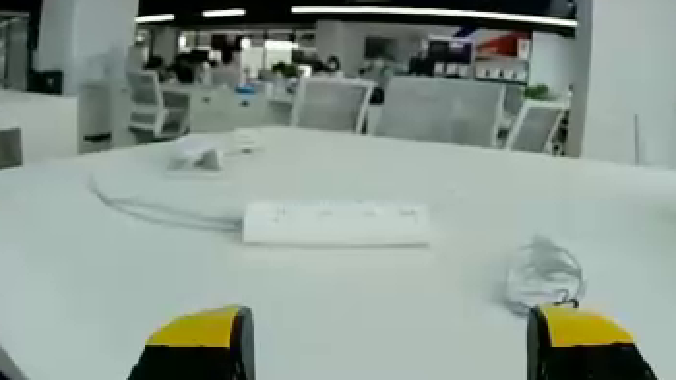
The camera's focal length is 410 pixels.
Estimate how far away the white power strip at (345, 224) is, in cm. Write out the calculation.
Real span ~ 19.7 cm
Opposite edges: (243, 224), (429, 224)
Apparent span = 429 - 243 = 186 px
Depth = focal length * real span / apparent span = 410 * 19.7 / 186 = 43.4 cm
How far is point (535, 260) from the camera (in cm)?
37.1
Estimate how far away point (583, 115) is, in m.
2.36
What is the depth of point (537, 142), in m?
1.99
